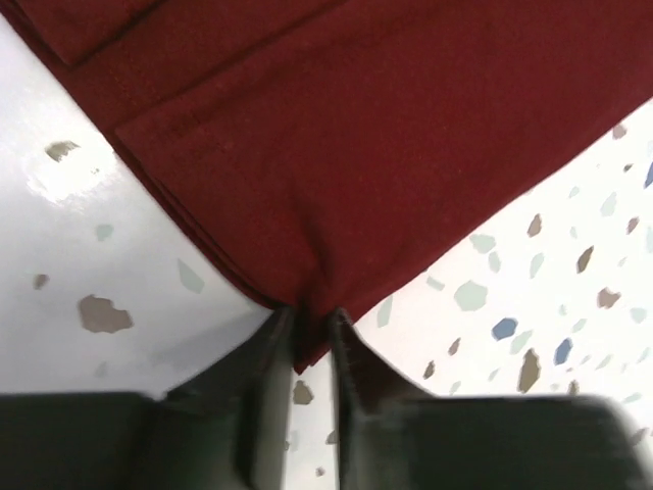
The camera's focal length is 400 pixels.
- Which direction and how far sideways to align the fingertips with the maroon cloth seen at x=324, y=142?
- right by 0.2 inches
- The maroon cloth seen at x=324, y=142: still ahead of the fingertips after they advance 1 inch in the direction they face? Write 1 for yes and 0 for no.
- 1
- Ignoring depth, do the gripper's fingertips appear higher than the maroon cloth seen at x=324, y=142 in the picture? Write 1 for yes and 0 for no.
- 0
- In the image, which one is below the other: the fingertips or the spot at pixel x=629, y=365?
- the spot at pixel x=629, y=365
